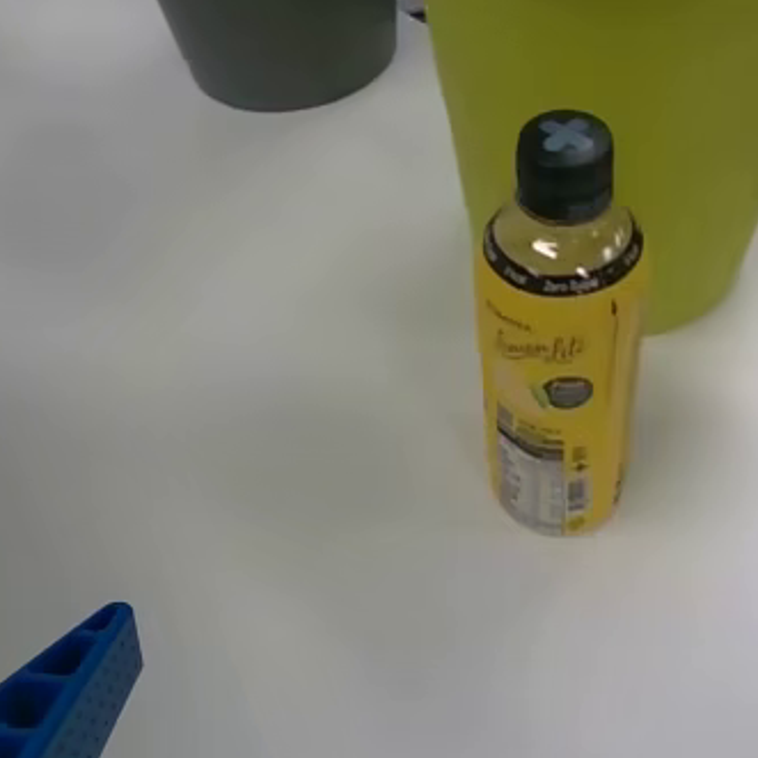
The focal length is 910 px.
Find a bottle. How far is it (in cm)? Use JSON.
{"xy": [562, 285], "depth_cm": 29.3}
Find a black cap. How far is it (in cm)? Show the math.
Position in the image: (564, 166)
Edges: (564, 111), (564, 223)
Apparent span = 223 − 111 = 112 px
True span ≈ 3.5 cm
Distance from the camera = focal length × true span / apparent span = 910 × 3.5 / 112 = 28.4 cm
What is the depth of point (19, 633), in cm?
40.2
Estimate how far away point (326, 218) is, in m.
0.563
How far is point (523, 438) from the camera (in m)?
0.358
